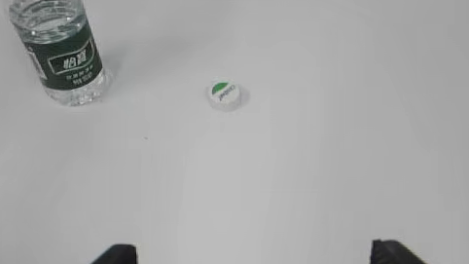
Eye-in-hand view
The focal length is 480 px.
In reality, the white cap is 3.0 cm wide.
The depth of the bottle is 37.2 cm.
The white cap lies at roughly 45.4 cm from the camera.
